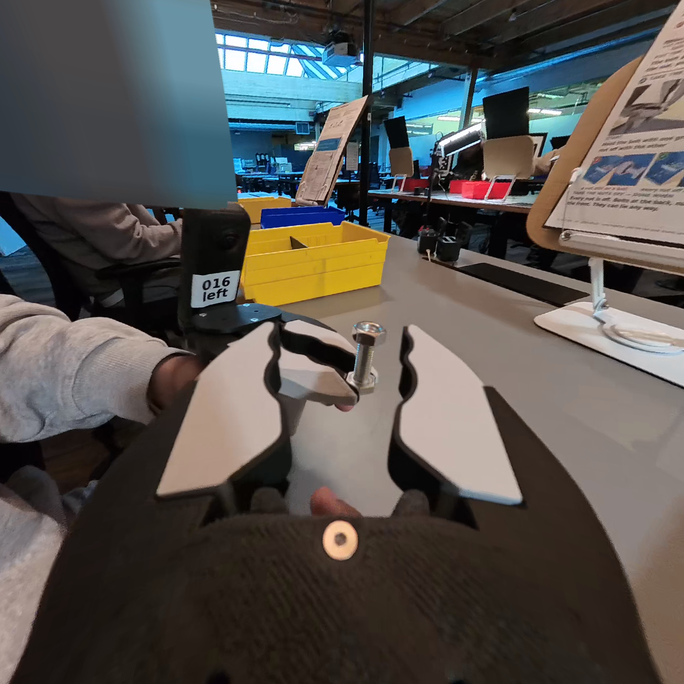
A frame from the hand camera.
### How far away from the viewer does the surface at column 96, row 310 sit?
Close to 1005 mm.

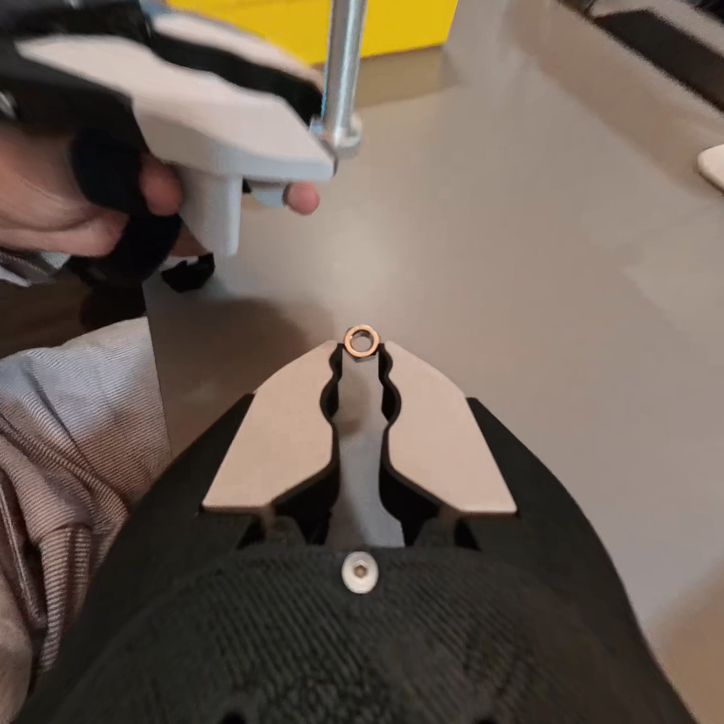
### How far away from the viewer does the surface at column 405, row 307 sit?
Close to 208 mm.

